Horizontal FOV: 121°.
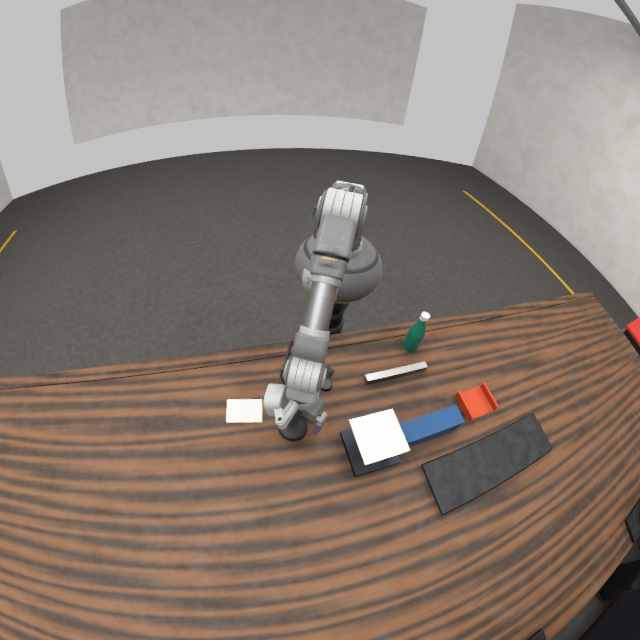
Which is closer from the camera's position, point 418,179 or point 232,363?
point 232,363

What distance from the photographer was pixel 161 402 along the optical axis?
77.6cm

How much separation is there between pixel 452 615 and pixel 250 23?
10385 mm

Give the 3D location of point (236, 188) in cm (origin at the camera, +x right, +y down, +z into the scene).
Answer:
(-110.0, -173.3, 364.8)

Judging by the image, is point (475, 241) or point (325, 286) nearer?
point (325, 286)

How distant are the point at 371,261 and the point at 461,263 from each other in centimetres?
238.8

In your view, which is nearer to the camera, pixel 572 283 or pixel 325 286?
pixel 325 286

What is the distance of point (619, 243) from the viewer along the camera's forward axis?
10.507ft

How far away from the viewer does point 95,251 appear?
2540mm

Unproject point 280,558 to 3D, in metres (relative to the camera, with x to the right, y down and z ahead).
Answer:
(-0.091, 0.548, 0.545)

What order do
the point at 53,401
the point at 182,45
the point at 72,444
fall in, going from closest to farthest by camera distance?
the point at 72,444, the point at 53,401, the point at 182,45

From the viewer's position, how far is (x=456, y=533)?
23.65 inches

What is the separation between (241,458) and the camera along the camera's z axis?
70.6 centimetres

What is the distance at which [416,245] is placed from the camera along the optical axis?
3107 millimetres

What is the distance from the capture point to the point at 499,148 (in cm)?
531.5

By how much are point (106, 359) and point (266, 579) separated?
1.880 metres

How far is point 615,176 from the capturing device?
2929 millimetres

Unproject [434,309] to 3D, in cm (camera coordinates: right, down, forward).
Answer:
(96.6, -8.9, 244.0)

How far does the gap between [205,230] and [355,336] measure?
248.6cm

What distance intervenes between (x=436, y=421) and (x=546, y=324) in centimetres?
93.3

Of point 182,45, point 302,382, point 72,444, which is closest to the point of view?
point 302,382

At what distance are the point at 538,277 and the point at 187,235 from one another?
4110mm

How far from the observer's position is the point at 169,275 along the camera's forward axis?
238.4 cm
